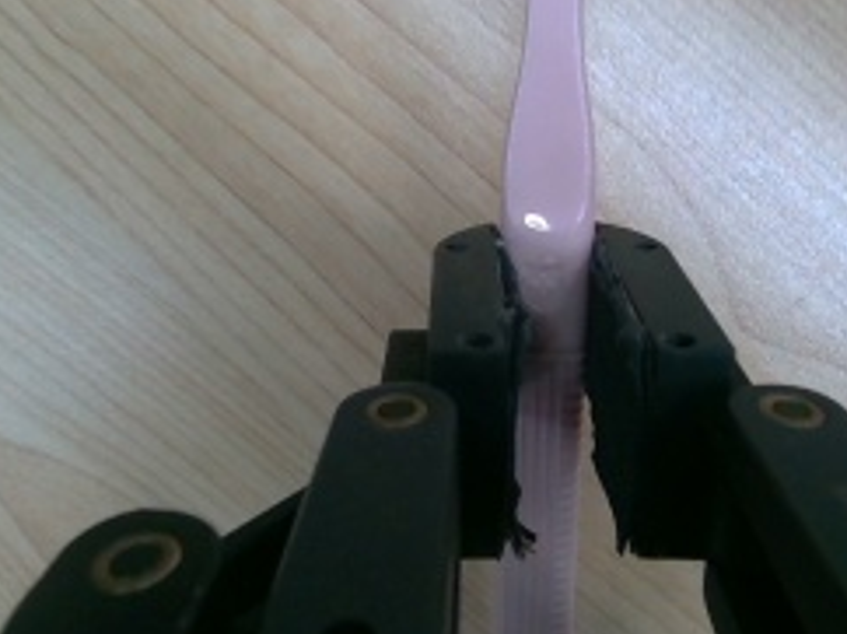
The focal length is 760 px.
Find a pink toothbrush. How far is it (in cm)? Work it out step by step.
Pixel: (551, 155)
Opposite edges: (505, 244), (589, 245)
Apparent size = sqrt((589 - 505)^2 + (245 - 244)^2) = 84 px
True size: about 1.1 cm
Depth = focal length * true size / apparent size = 760 * 1.1 / 84 = 10.0 cm
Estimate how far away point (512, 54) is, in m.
0.15
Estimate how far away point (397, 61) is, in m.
0.15
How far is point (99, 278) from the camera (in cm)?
15.5
